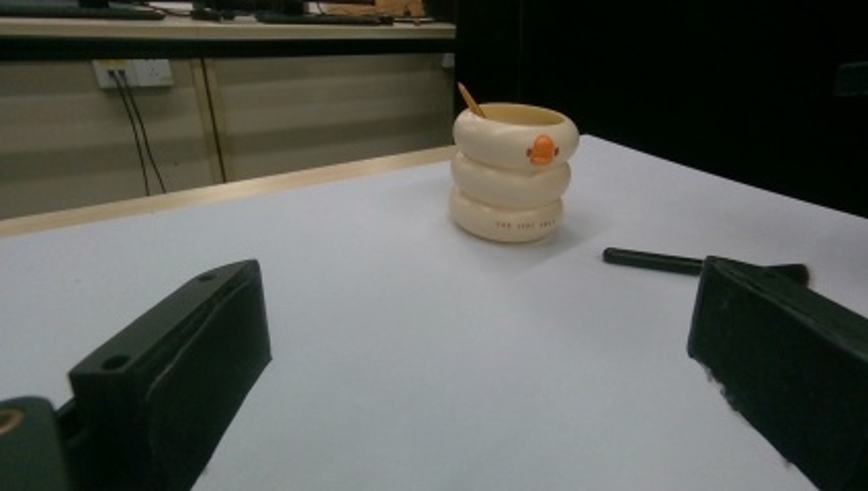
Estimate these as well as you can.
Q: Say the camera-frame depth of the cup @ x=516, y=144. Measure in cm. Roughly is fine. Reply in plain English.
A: The camera sees the cup @ x=516, y=144 at a depth of 33 cm.
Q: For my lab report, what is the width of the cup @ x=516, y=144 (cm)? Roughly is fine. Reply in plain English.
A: Width-wise, the cup @ x=516, y=144 comes in at 10 cm.
